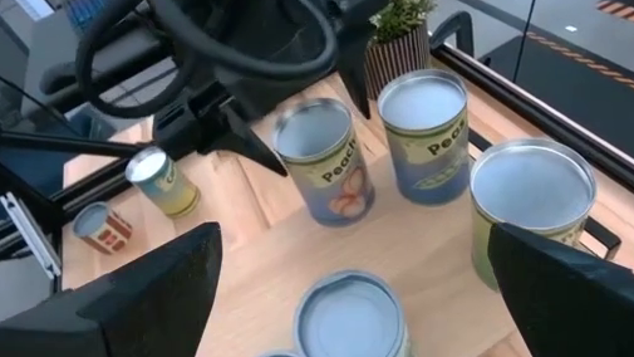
between the spot at pixel (515, 21) and the spot at pixel (551, 147) which is further from camera
spot at pixel (515, 21)
Quick one: depth of the spot at pixel (509, 260) in cm? Just the number.
9.7
From where this photo was taken, how far away is the spot at pixel (554, 192) in cm? Just the number.
23.4
How far is it from the spot at pixel (554, 192) over to the spot at pixel (509, 260) in cm? Just the number.
16.5
How far do you reckon the spot at pixel (417, 45) is from the spot at pixel (551, 147) in cm? Just the number.
40.5
Who's closer to the camera, the spot at pixel (446, 277) or the spot at pixel (417, 45)?
spot at pixel (446, 277)
